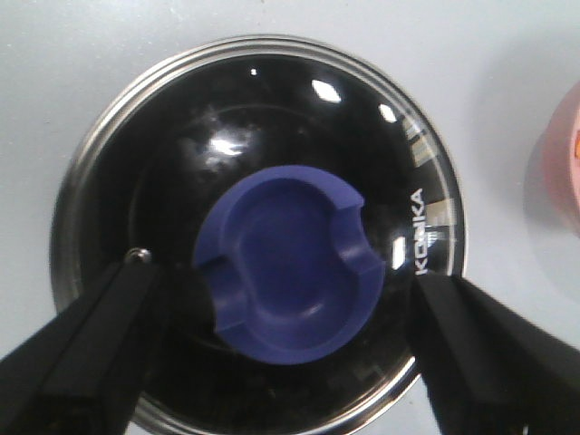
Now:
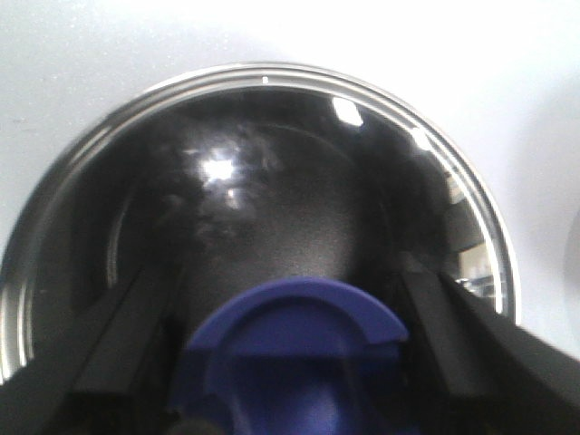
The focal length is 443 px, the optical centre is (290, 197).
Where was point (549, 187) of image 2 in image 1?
[499, 133]
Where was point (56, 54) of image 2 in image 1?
[72, 65]
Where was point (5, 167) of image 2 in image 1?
[38, 162]
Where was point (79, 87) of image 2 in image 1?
[93, 90]
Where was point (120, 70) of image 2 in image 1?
[125, 72]
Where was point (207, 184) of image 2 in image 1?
[207, 157]
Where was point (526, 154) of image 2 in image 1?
[475, 108]
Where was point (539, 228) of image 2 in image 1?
[496, 170]
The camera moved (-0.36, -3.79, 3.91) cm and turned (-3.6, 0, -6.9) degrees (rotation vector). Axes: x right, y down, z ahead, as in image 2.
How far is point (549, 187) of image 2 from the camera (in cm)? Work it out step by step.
In image 1: (499, 133)
Lens distortion: small
Corrected for the turn = (499, 133) rotated by (3.6, 0, 6.9) degrees = (509, 130)
Parallax in y = 130 - 187 = -57 px
Pixels from centre = 130 - 197 = -67 px
Depth = (focal length · move down - pixels from centre · move ahead) / parallax = (443 · (-3.79) - (-67) · 3.91) / (-57) = (-1678.97 - (-261.97)) / (-57) = -1417 / (-57) = 24.9 cm
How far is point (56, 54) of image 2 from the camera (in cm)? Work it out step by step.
In image 1: (72, 65)
Lens distortion: small
Corrected for the turn = (72, 65) rotated by (3.6, 0, 6.9) degrees = (87, 8)
Parallax in y = 8 - 54 = -46 px
Pixels from centre = 8 - 197 = -189 px
Depth = (focal length · move down - pixels from centre · move ahead) / parallax = (443 · (-3.79) - (-189) · 3.91) / (-46) = (-1678.97 - (-738.99)) / (-46) = -939.98 / (-46) = 20.4 cm
